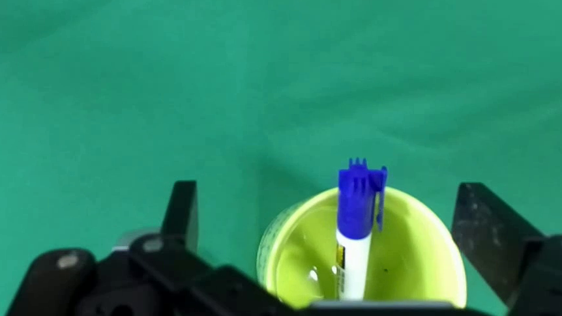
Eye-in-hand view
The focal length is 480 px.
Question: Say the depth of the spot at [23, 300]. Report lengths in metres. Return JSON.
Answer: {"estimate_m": 0.091}

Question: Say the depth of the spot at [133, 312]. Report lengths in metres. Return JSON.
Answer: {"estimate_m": 0.114}

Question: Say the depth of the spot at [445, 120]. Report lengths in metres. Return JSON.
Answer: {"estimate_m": 0.322}

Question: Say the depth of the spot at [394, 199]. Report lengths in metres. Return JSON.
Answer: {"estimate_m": 0.210}

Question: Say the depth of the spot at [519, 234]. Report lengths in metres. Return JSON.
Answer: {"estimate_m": 0.132}

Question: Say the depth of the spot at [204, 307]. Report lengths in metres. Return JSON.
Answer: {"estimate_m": 0.088}

